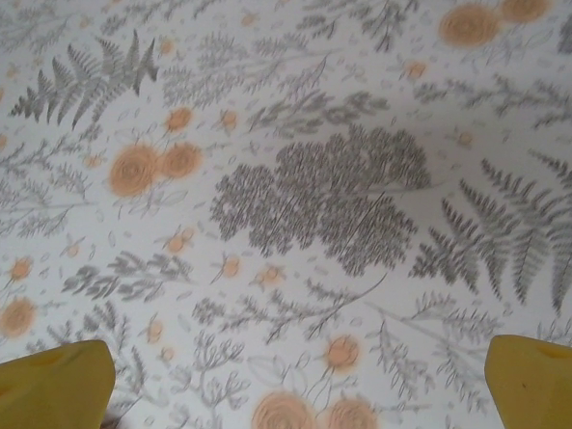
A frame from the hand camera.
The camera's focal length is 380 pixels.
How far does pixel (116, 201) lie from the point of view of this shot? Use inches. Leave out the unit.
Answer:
11.9
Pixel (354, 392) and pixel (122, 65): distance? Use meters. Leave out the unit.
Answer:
0.335
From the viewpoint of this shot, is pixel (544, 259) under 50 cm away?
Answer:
Yes
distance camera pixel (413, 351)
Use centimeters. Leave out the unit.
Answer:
22.0
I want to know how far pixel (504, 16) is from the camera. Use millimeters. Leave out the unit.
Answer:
270
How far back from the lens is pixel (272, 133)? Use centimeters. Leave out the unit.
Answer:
28.8
